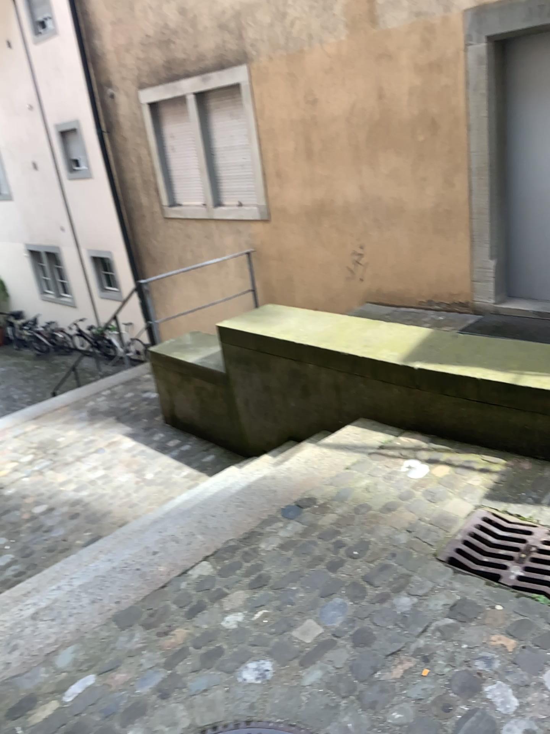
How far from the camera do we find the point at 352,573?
2.20 metres

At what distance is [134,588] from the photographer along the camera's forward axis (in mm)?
2307

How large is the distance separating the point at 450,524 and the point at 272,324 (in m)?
1.87

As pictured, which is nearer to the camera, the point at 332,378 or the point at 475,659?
the point at 475,659

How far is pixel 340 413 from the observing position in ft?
11.4

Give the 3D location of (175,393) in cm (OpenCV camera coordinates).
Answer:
(-78, 27, 482)

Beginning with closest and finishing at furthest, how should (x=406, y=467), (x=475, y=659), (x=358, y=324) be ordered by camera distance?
(x=475, y=659) → (x=406, y=467) → (x=358, y=324)

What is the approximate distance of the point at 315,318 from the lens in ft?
13.1

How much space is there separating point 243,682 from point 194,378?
2.88 metres

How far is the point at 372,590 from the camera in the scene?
2.10 meters

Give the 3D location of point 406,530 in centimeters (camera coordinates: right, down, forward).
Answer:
(52, 67, 239)

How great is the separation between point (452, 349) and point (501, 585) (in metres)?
1.29

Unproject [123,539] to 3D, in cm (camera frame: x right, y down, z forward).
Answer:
(-73, 88, 299)

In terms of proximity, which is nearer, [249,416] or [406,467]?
[406,467]

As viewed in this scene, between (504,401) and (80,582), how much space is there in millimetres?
1911

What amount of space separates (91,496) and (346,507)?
2.25 m

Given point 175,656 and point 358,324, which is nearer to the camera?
point 175,656

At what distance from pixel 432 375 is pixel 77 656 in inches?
74.5

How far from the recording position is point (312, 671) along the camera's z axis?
5.96ft

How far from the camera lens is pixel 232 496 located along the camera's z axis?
9.71 ft

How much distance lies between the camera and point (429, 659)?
1.80 m

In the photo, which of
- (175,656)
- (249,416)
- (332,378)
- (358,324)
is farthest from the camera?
(249,416)

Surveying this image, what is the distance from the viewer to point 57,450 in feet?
16.2
